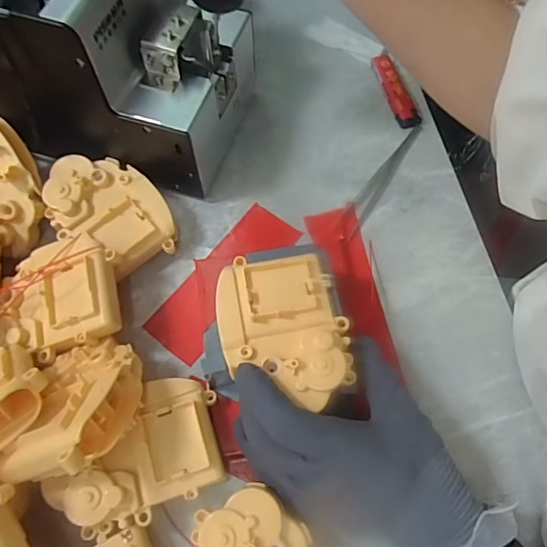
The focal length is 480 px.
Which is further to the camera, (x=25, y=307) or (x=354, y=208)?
(x=354, y=208)

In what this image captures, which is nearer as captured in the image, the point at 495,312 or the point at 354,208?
the point at 495,312

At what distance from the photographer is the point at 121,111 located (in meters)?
0.323

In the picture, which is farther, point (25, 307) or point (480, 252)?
point (480, 252)

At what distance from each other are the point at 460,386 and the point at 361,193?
0.543ft

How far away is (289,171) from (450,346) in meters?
0.187

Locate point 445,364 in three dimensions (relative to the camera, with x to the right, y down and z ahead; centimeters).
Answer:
(11.8, 6.3, 33.1)

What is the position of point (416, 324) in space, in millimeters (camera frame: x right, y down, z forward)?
(102, 36, 343)

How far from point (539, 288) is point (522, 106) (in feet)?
0.376

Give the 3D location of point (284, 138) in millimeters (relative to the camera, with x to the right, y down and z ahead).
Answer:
(10, -116, 415)

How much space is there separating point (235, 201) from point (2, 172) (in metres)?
0.168

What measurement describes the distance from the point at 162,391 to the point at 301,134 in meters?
0.245

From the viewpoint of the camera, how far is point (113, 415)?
26.6 centimetres

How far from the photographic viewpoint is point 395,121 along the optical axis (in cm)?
42.0

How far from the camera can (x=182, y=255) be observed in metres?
0.369

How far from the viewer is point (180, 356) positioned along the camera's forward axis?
1.104 ft

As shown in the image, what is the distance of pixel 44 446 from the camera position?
0.788 ft

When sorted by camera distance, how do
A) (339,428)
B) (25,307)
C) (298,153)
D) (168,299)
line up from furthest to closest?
(298,153) → (168,299) → (25,307) → (339,428)

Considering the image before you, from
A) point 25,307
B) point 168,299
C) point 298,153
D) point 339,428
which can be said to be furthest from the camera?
point 298,153

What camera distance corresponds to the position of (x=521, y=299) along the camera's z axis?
1.116 feet

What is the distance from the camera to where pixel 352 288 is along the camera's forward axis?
347 mm

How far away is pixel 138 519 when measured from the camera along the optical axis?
0.271 metres

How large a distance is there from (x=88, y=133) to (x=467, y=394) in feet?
1.096
